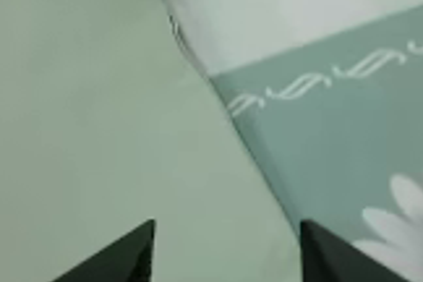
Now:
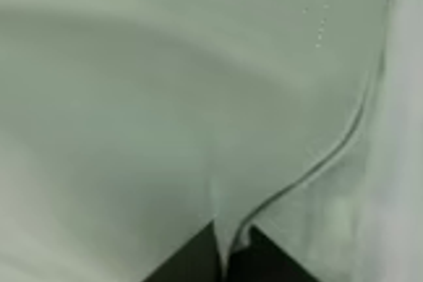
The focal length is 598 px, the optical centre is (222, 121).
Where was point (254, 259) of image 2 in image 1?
on the gripper
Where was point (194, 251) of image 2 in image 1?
on the gripper
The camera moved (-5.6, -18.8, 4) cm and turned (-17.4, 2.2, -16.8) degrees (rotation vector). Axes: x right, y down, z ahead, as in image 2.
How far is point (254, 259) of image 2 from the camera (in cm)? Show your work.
Match in image 1: it moves with the camera, so can't triangulate
Depth ≈ 15.9 cm
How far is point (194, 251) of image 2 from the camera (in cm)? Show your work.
Match in image 1: it moves with the camera, so can't triangulate
Depth ≈ 16.5 cm
